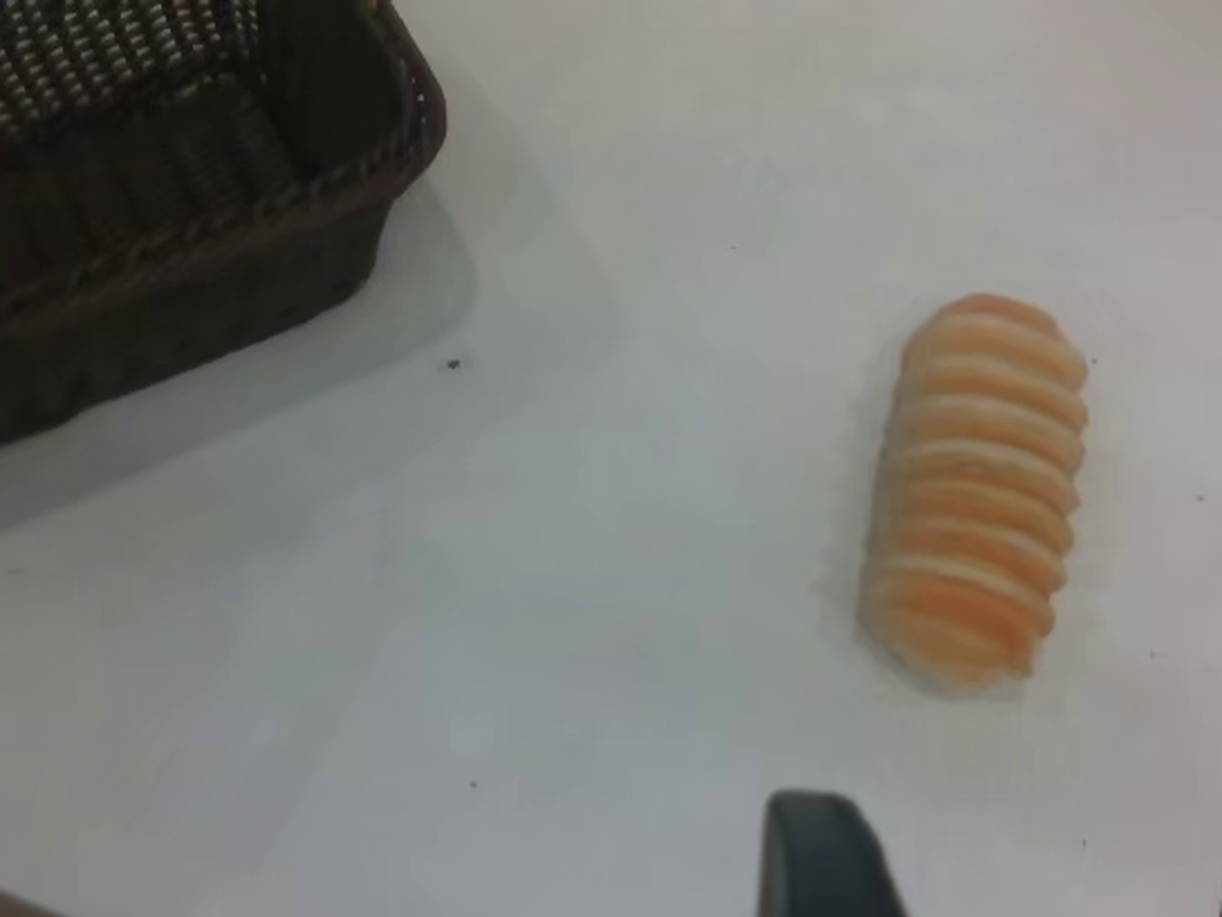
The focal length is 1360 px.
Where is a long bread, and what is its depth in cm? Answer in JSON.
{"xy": [974, 516], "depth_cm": 43.6}
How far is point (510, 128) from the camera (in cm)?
58.3
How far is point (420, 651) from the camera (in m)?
0.470
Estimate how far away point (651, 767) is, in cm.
44.6
